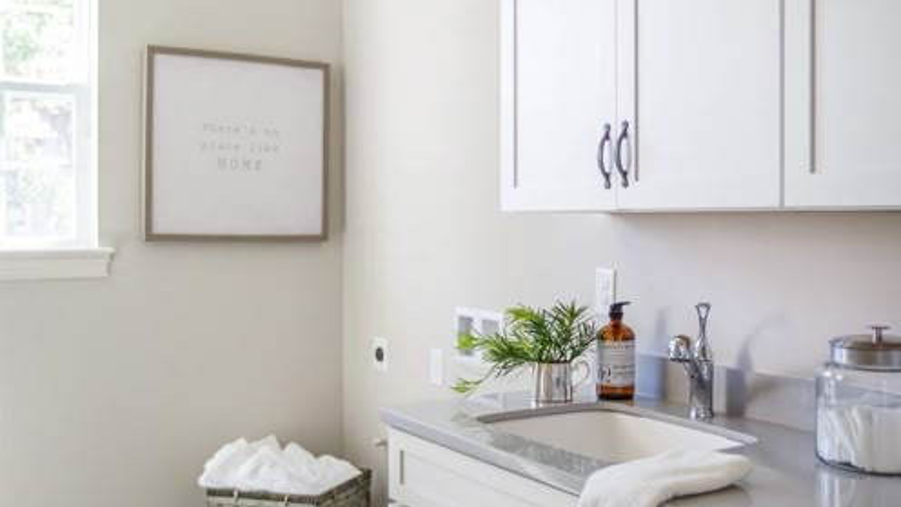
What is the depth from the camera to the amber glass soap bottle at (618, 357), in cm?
223.6
